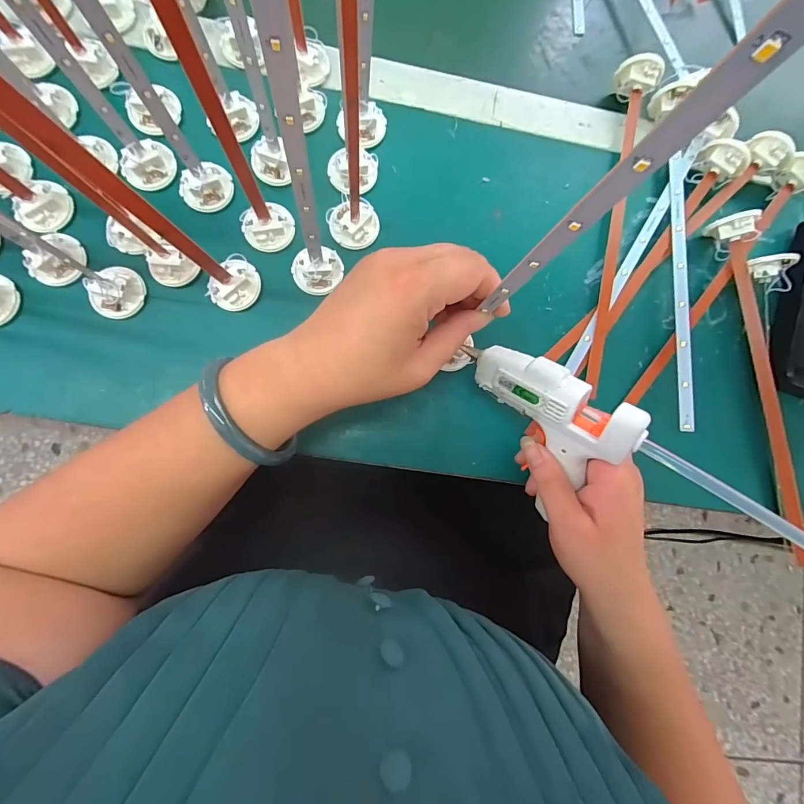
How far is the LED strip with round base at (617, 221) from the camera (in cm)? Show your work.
Endpoints: (657, 54), (589, 382)
Physical size ≈ 27.8 cm
Size in pixels = √((657 − 589)² + (382 − 54)²) = 335 px
Focal length ≈ 410 px
Depth = focal length × physical size / size in pixels = 410 × 27.8 / 335 = 34.0 cm
